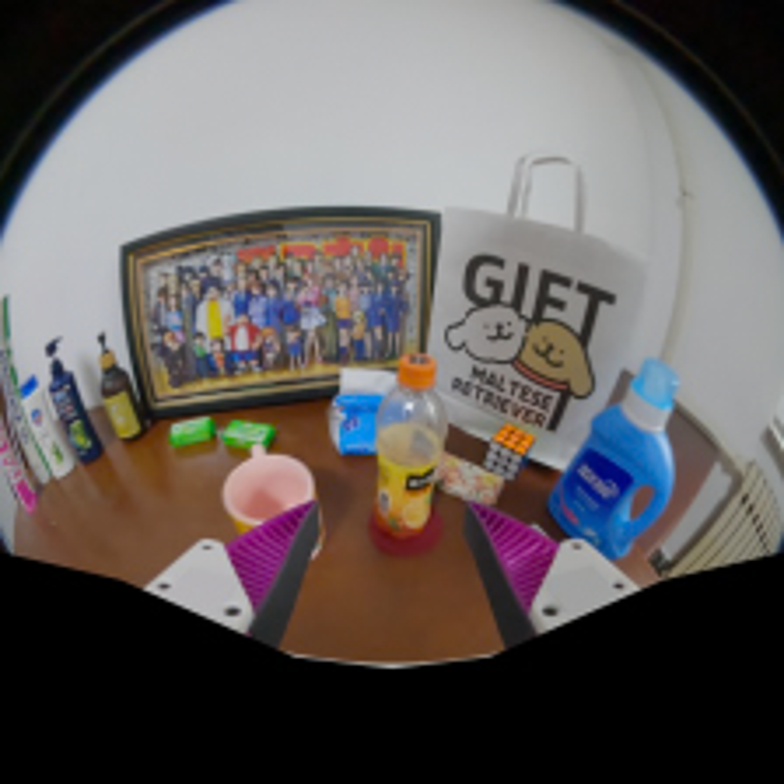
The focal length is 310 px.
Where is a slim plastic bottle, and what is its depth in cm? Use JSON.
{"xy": [411, 421], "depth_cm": 24.7}
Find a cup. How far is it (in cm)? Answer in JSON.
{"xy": [264, 488], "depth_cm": 30.8}
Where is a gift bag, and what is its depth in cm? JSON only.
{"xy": [533, 323], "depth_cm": 37.6}
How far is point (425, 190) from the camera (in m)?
0.54
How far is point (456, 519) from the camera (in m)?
0.35
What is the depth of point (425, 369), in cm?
23.9
